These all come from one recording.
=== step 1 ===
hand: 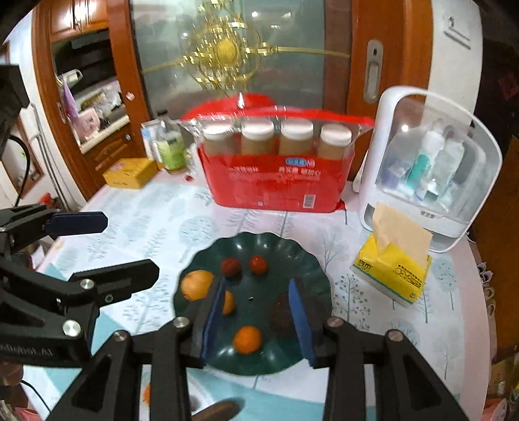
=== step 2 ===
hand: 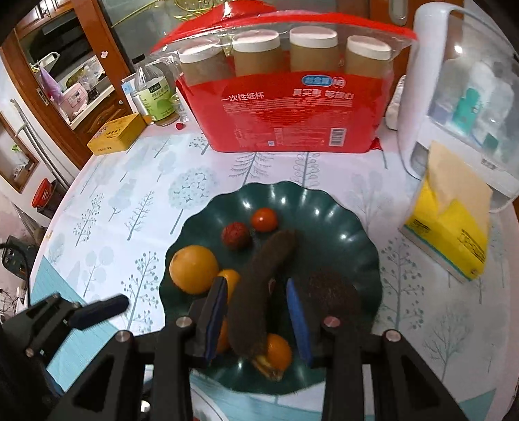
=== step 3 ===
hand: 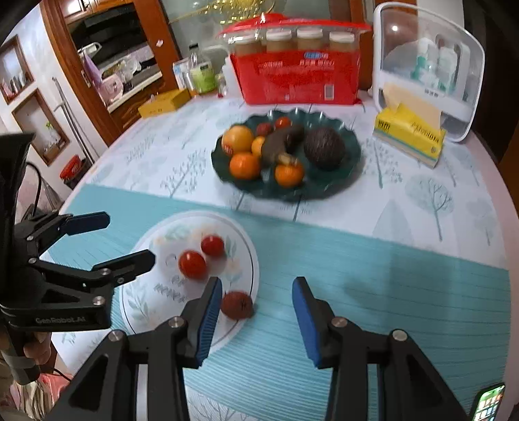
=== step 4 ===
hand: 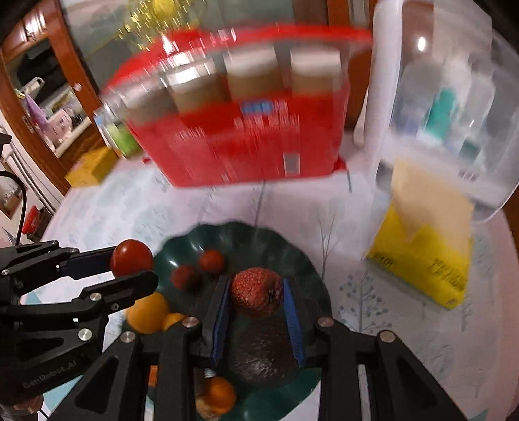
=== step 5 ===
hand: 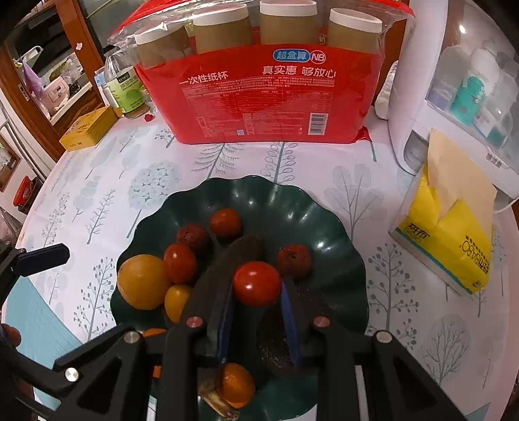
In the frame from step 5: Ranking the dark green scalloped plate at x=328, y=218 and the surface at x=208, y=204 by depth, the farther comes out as the surface at x=208, y=204.
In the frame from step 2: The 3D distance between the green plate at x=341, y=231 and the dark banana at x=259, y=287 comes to 11.2 centimeters.
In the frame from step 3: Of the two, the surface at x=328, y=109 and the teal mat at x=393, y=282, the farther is the surface at x=328, y=109.
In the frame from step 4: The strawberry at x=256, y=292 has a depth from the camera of 10.9 centimeters.
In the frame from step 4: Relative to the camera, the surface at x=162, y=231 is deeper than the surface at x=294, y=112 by 8.8 centimeters.
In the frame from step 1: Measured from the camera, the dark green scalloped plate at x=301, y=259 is 33.4 centimeters away.
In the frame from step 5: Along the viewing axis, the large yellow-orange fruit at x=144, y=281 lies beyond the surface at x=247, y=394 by 4.0 centimeters.
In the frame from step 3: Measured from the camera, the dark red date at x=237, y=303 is 18.1 centimeters away.
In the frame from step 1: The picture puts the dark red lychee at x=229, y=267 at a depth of 32.0 centimeters.
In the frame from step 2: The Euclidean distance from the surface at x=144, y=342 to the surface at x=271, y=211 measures 19.4 centimeters.
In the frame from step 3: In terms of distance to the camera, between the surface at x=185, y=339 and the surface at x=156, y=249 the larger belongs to the surface at x=156, y=249.
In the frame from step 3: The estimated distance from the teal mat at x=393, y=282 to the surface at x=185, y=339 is 21.4 centimeters.
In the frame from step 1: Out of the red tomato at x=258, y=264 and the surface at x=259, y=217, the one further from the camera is the surface at x=259, y=217.
